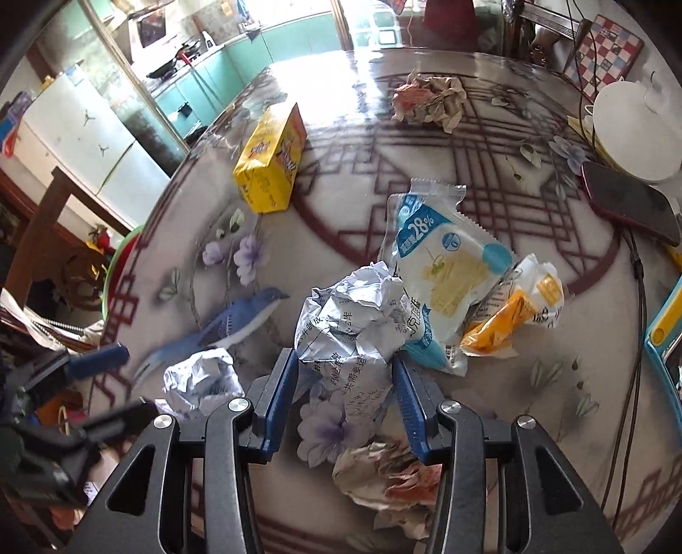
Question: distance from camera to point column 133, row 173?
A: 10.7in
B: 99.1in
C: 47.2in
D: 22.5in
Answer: C: 47.2in

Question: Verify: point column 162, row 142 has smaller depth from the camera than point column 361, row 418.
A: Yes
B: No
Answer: B: No

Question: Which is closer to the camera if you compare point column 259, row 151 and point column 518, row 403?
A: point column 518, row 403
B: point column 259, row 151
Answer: A: point column 518, row 403

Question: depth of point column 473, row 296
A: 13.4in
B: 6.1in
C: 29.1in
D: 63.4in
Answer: B: 6.1in

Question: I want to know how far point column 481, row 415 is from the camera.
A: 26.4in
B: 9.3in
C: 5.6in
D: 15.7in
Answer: C: 5.6in

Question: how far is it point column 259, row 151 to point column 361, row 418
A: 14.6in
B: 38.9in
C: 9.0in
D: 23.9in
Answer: C: 9.0in

